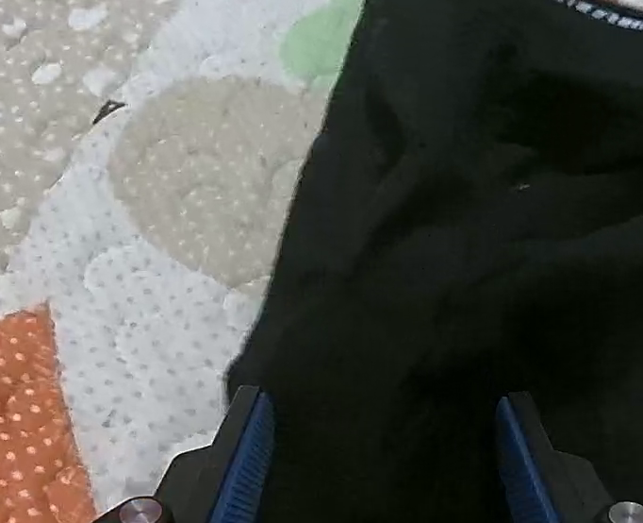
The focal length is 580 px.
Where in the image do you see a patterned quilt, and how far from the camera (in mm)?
(30, 237), 164 mm

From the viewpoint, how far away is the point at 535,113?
0.183 meters

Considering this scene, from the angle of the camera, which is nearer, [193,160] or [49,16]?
[193,160]

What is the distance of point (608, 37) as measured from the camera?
0.212m

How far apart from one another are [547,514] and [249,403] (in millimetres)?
60

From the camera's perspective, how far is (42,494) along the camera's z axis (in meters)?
0.118

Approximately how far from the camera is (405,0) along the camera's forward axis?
0.732 ft

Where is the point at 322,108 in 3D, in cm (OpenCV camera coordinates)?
(0.0, -5.4, 20.1)

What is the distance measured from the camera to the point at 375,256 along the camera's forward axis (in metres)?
0.144

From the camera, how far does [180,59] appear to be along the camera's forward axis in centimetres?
21.4

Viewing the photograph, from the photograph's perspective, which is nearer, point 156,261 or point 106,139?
point 156,261

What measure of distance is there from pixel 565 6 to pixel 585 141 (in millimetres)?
92

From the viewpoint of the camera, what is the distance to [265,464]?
0.114 m

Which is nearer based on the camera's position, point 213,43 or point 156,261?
point 156,261

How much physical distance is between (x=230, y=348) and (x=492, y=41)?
14.8cm

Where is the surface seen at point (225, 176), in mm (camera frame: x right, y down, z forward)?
(-31, -27, 182)

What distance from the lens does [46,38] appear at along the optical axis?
0.218 metres

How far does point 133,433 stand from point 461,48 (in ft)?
0.549
